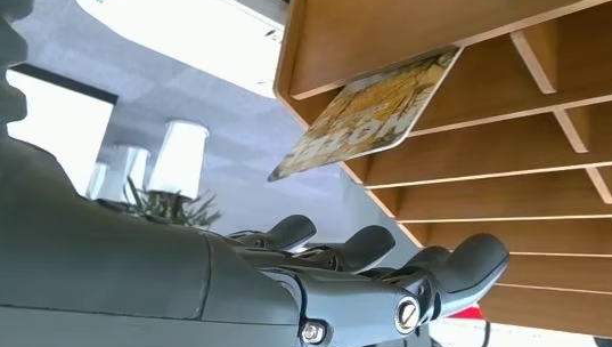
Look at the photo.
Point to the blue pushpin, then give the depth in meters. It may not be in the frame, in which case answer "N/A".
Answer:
N/A
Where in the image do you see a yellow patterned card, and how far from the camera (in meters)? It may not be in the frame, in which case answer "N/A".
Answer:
x=374, y=112, 0.143 m
